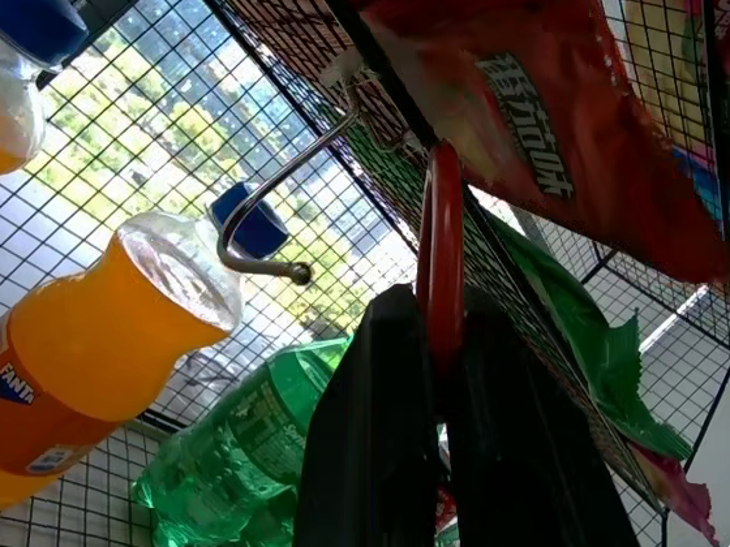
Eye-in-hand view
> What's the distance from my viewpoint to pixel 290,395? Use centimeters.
27.2 centimeters, roughly.
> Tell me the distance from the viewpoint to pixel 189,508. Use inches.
That's 11.0 inches.
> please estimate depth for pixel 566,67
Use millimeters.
87 millimeters, roughly.
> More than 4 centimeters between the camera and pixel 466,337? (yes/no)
Yes.
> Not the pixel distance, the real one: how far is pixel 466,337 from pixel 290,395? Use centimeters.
The distance is about 21.0 centimeters.
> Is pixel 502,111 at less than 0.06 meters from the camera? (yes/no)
No.
